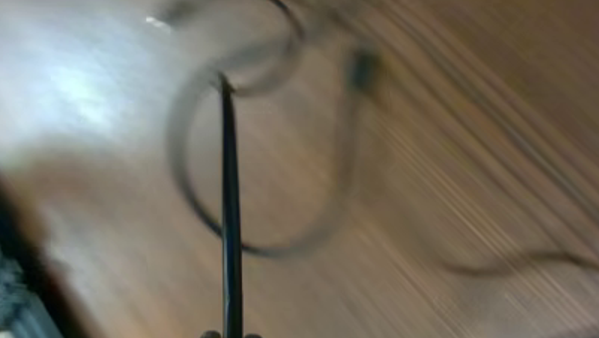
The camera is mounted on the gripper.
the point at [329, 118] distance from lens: 29 centimeters
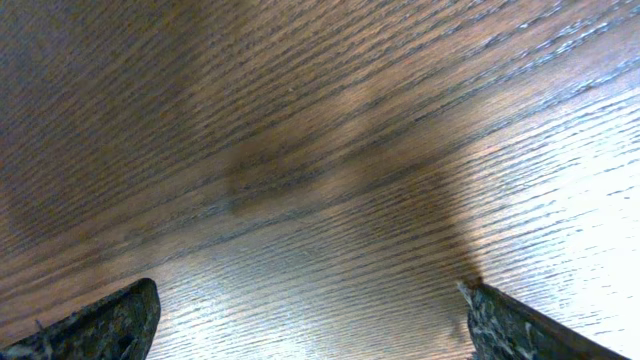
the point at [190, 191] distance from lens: 11 centimeters
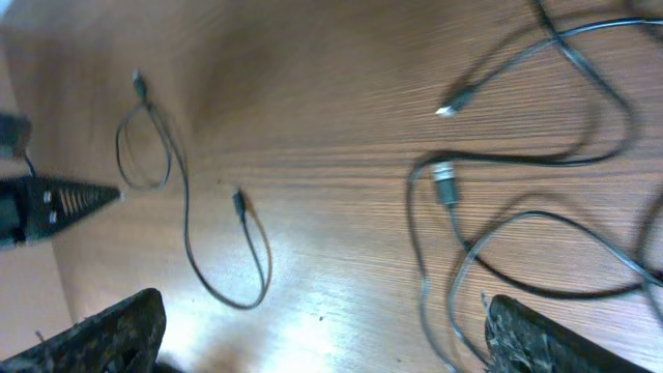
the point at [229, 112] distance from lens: 37 centimeters
